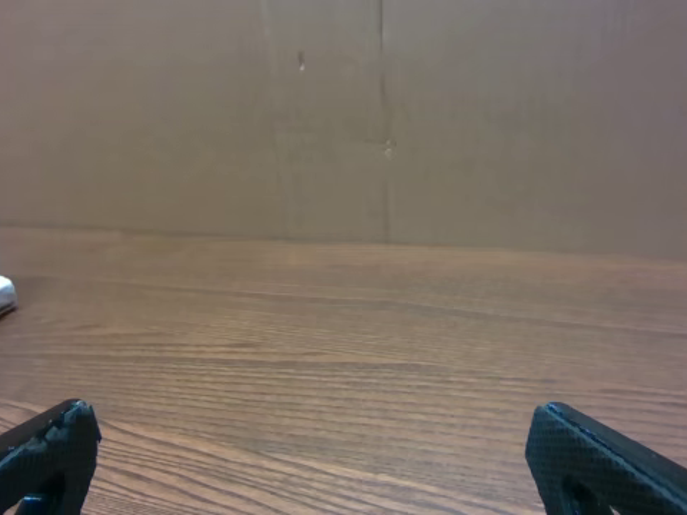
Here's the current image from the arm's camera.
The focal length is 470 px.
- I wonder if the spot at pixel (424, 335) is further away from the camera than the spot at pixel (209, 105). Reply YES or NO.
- NO
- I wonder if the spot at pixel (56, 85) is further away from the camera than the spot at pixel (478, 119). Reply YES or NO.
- YES
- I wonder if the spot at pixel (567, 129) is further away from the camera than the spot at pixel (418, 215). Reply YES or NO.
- NO
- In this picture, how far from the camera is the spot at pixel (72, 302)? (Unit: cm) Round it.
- 54 cm
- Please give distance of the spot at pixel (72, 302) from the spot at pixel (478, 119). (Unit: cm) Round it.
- 53 cm
